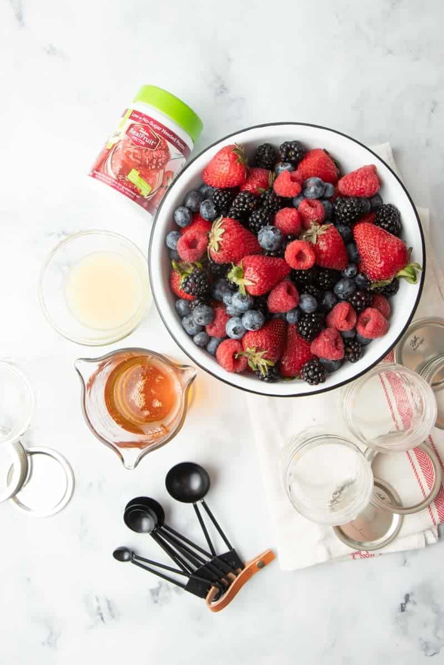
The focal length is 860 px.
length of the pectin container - 11 cm.
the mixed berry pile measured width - 22 cm.
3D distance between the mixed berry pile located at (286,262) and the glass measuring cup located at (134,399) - 25 cm.
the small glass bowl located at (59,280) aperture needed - 12 cm.
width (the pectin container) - 7 cm.
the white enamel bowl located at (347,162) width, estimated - 25 cm.
